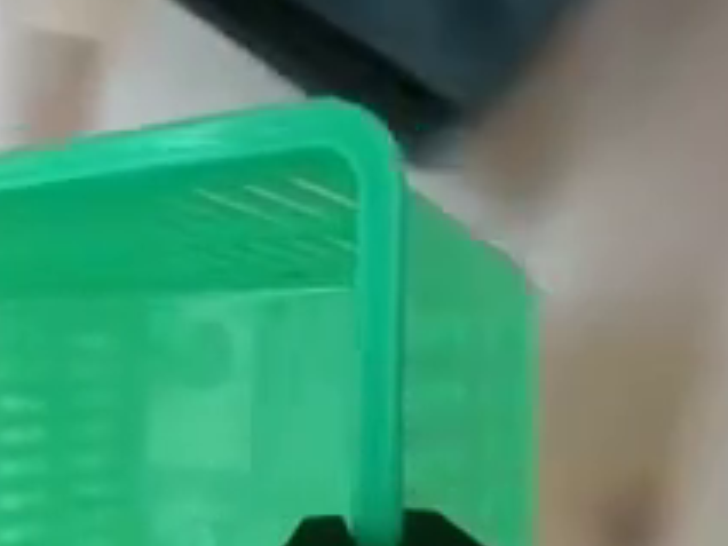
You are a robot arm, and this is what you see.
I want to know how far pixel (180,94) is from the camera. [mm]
312
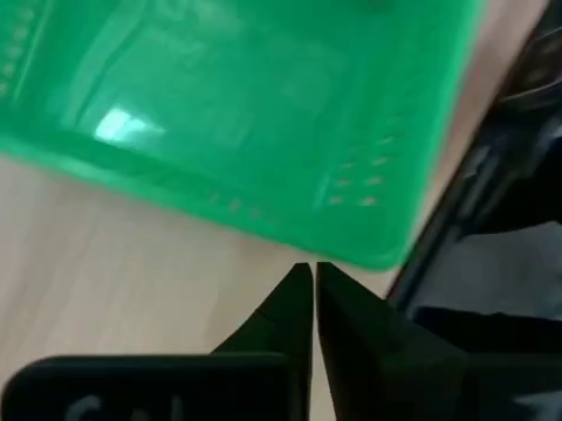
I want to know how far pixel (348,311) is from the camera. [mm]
74
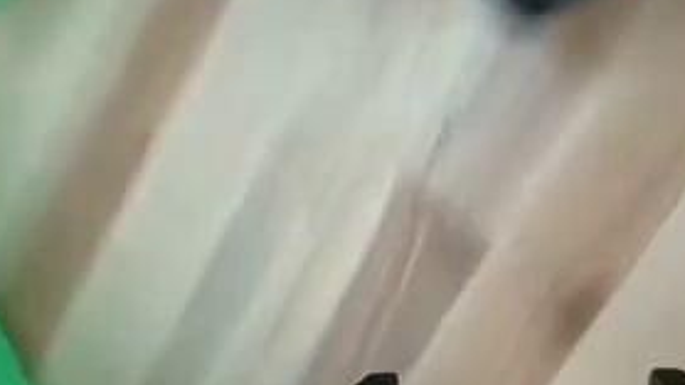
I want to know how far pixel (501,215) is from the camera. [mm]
274
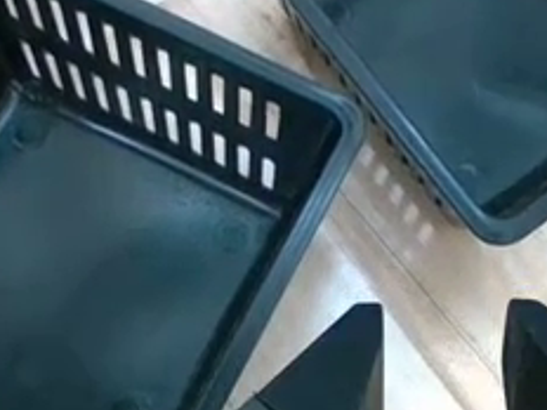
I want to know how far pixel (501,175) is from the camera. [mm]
219
